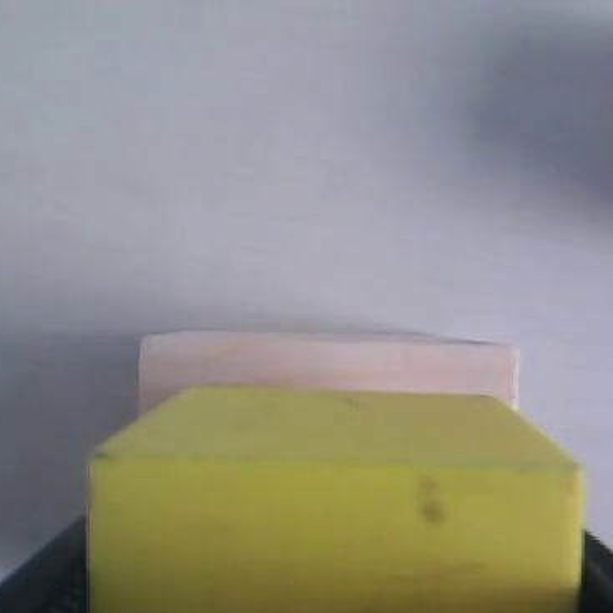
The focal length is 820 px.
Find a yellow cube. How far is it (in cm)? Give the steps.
Position in the image: (336, 573)
Opposite edges: (90, 592), (575, 592)
Size in pixels = 575 - 90 = 485 px
Real size ≈ 5.8 cm
Depth = focal length · real size / size in pixels = 820 · 5.8 / 485 = 9.8 cm
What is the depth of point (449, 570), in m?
0.10
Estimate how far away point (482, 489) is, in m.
0.10
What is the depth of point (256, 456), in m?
0.10
